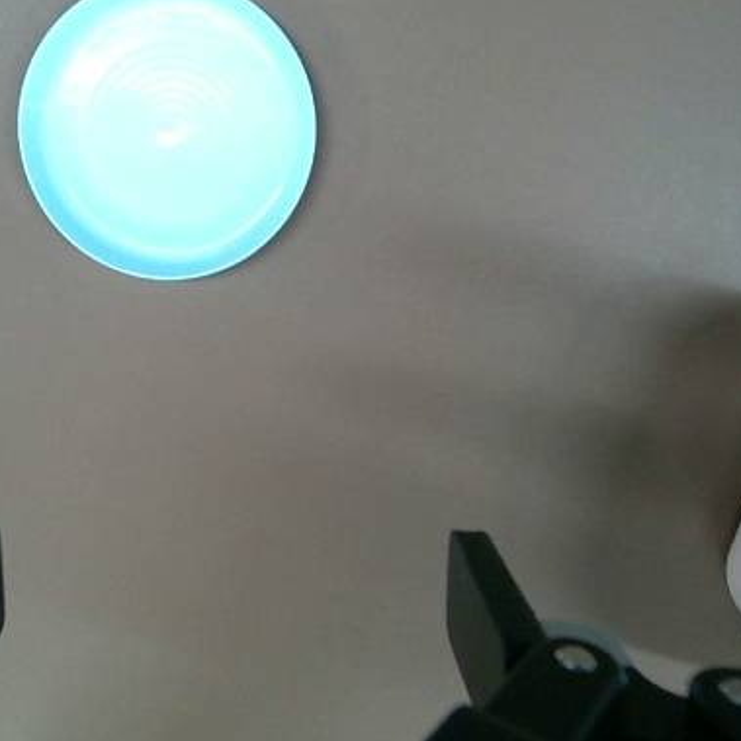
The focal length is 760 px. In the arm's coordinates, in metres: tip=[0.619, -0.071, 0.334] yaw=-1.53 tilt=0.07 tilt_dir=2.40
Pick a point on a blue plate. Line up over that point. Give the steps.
Blue plate: at (169, 130)
Where the gripper would land: (283, 308)
Error right in the image: about -0.069 m
Error up in the image: about 0.116 m
Image right, in the arm's axes = (cos(yaw), sin(yaw)) = (cos(-1.53), sin(-1.53)) = (0.041, -0.999)
Image up, in the arm's axes = (-sin(yaw), cos(yaw)) = (0.999, 0.041)
Move = error right * image right + error up * image up = -0.069 * (0.041, -0.999) + 0.116 * (0.999, 0.041) = (0.113, 0.074) m
Goal = tip + move = (0.619, -0.071) + (0.113, 0.074) = (0.732, 0.003) m
Distance to move = sqrt(0.113^2 + 0.074^2) = 0.135 m
Lined up before the move (within 0.02 m)? 0.135 >= 0.02, so no
